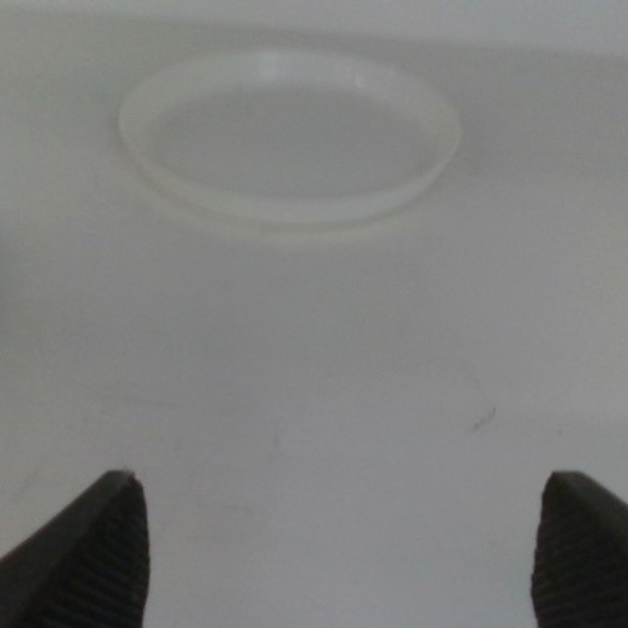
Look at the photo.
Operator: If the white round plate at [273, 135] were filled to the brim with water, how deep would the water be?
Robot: ~1.6 centimetres
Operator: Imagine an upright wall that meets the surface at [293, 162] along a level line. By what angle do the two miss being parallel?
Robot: ~89°
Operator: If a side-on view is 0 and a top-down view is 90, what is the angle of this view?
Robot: ~41°
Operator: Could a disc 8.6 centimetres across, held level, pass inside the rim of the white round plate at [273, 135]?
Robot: yes
